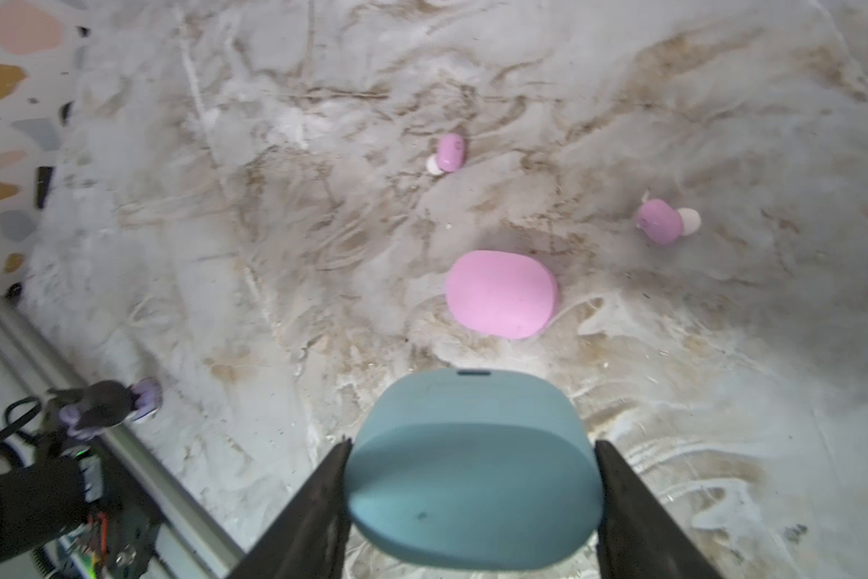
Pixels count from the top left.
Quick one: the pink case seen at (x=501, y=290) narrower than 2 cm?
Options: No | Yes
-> No
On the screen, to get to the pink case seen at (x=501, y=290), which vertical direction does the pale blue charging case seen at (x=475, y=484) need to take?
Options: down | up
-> up
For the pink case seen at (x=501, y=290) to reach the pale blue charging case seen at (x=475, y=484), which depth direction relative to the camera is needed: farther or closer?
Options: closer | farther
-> closer
